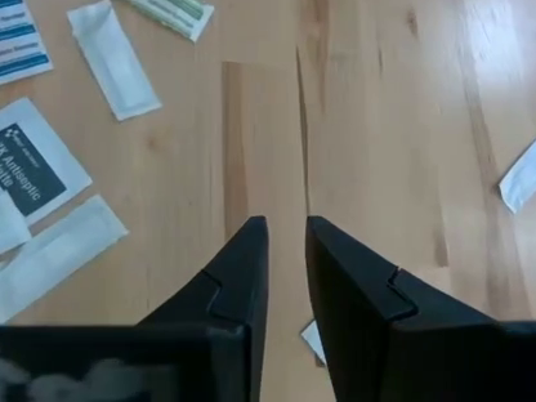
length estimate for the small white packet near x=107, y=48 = 0.059 meters.
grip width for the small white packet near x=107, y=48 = 0.022 meters.
